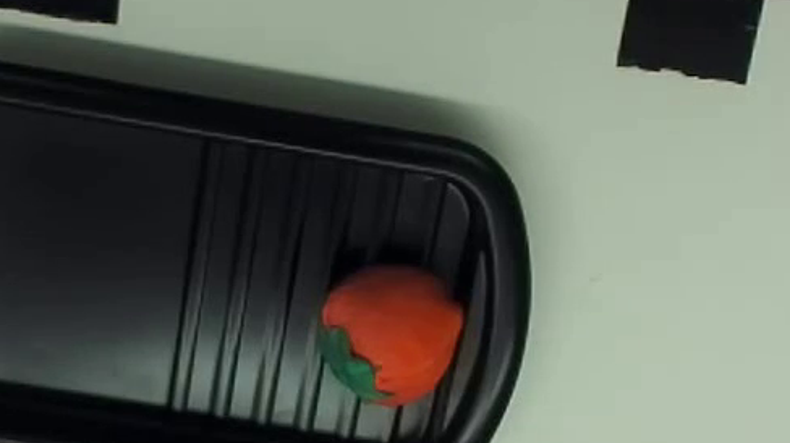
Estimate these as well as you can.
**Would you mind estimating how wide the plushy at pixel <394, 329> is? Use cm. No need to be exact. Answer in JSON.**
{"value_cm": 5}

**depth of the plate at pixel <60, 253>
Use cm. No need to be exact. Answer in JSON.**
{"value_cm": 47}

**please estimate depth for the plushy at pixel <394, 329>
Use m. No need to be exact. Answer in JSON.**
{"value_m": 0.43}

